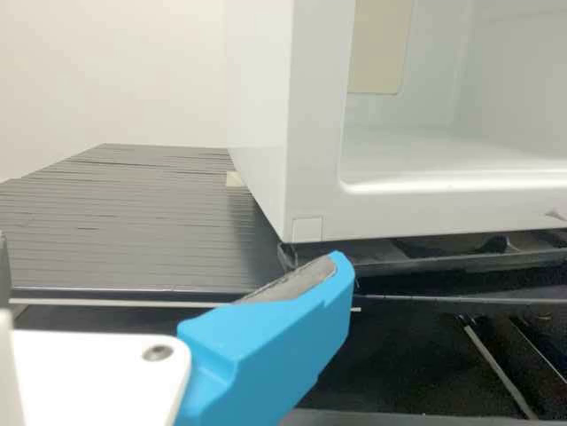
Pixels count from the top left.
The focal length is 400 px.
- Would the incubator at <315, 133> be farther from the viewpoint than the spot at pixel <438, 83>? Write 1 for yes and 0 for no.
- 0
